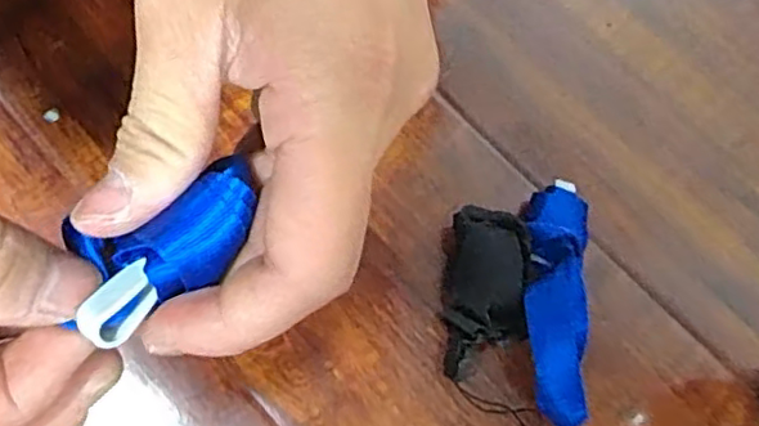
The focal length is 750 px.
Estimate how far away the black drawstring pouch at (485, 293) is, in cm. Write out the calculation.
Endpoints: (468, 205), (458, 380)
Real span ≈ 7.1 cm
Span in pixels = √((468 − 458)² + (380 − 205)²) = 175 px
Distance = focal length × real span / span in pixels = 750 × 7.1 / 175 = 30.4 cm
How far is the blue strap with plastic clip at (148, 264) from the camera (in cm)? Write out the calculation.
Endpoints: (66, 248), (254, 176)
Real span ≈ 4.2 cm
Span in pixels = √((254 − 66)² + (248 − 176)²) = 201 px
Distance = focal length × real span / span in pixels = 750 × 4.2 / 201 = 15.7 cm
